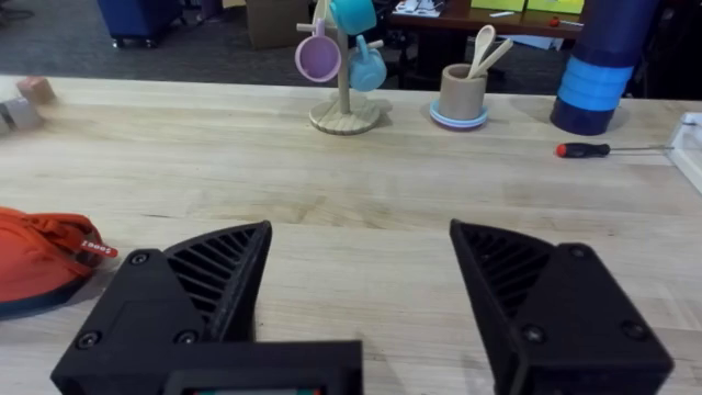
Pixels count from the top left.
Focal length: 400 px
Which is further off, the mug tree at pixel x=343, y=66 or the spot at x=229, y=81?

spot at x=229, y=81

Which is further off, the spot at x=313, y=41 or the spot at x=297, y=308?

spot at x=313, y=41

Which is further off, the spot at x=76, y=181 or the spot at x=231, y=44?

spot at x=231, y=44

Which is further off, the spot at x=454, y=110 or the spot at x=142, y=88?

spot at x=142, y=88

